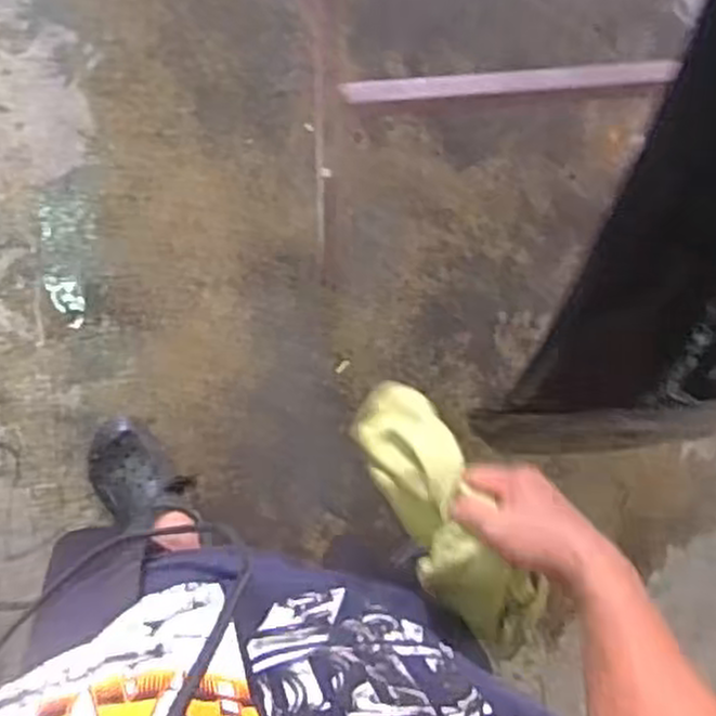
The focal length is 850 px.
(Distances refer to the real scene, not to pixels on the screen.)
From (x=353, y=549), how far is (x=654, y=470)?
76.5 centimetres

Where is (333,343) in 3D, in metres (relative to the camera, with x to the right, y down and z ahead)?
(-0.042, -0.023, 1.421)

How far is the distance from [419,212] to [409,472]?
805 millimetres

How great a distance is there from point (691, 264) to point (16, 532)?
1.114 meters

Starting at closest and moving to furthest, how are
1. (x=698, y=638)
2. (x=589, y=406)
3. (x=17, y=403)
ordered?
(x=589, y=406) < (x=17, y=403) < (x=698, y=638)

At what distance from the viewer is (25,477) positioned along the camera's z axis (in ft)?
4.394

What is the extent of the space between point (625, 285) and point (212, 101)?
2.918ft

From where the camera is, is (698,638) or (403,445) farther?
(698,638)

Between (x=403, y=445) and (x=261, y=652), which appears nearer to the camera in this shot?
(x=261, y=652)

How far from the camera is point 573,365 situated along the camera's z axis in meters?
0.726

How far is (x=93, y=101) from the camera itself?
1322mm

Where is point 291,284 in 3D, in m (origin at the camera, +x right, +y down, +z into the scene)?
(-0.110, -0.122, 1.409)

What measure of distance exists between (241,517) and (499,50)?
0.918 metres

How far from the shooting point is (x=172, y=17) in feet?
4.427

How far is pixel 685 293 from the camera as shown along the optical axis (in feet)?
2.167

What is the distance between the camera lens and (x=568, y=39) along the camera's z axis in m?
1.461

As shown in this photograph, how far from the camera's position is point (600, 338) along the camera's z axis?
709 mm

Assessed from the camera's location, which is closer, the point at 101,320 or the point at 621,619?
the point at 621,619

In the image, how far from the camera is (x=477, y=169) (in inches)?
57.53

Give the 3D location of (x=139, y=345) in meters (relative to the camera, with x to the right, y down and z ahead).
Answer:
(-0.354, -0.021, 1.363)

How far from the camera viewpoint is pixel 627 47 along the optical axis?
146.6 centimetres

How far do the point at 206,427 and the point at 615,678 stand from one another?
3.111 feet

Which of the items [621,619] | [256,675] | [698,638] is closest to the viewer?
[256,675]
